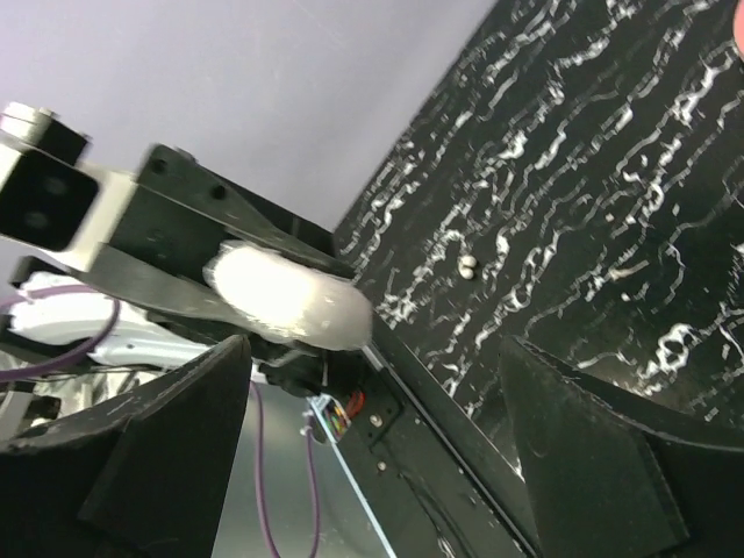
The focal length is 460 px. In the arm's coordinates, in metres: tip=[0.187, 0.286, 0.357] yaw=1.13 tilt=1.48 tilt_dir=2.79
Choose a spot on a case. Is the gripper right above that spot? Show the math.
Case: pixel (285, 297)
Where the gripper would land: (661, 478)
Error right in the image ≈ -0.022 m
Error up in the image ≈ 0.017 m
Image right, in the arm's axes = (cos(yaw), sin(yaw)) = (cos(1.13), sin(1.13)) = (0.427, 0.904)
Image up, in the arm's axes = (-sin(yaw), cos(yaw)) = (-0.904, 0.427)
Move = error right × image right + error up × image up = -0.022 × (0.427, 0.904) + 0.017 × (-0.904, 0.427) = (-0.025, -0.013) m
Goal = tip + move = (0.187, 0.286) + (-0.025, -0.013) = (0.162, 0.273) m
Length of the move = √((-0.025)² + (-0.013)²) = 0.028 m
Lined up (within 0.02 m)? 0.028 ≥ 0.02, so no
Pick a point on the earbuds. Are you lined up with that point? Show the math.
Earbuds: pixel (465, 265)
Where the gripper would land: (661, 478)
Error right in the image ≈ -0.138 m
Error up in the image ≈ 0.263 m
Image right, in the arm's axes = (cos(yaw), sin(yaw)) = (cos(1.13), sin(1.13)) = (0.427, 0.904)
Image up, in the arm's axes = (-sin(yaw), cos(yaw)) = (-0.904, 0.427)
Move = error right × image right + error up × image up = -0.138 × (0.427, 0.904) + 0.263 × (-0.904, 0.427) = (-0.297, -0.012) m
Goal = tip + move = (0.187, 0.286) + (-0.297, -0.012) = (-0.110, 0.274) m
Length of the move = √((-0.297)² + (-0.012)²) = 0.297 m
Lined up (within 0.02 m)? 0.297 ≥ 0.02, so no
